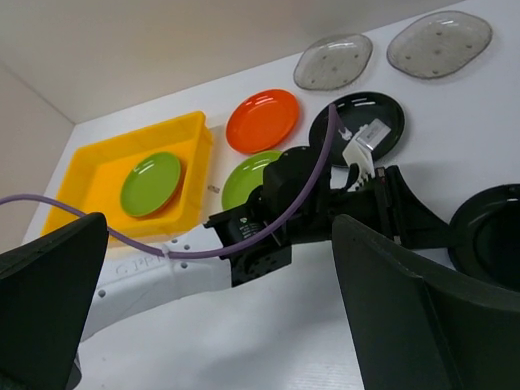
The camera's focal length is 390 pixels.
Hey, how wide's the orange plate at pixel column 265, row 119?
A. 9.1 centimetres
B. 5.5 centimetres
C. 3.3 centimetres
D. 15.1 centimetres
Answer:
D.
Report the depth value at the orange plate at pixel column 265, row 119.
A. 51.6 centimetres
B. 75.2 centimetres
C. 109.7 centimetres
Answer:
B.
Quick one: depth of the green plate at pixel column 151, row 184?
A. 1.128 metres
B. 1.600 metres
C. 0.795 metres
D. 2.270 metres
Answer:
C.
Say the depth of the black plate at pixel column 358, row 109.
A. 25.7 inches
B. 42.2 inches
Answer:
A.
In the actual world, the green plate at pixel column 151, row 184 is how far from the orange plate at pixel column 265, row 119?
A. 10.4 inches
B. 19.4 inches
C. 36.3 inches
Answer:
A.
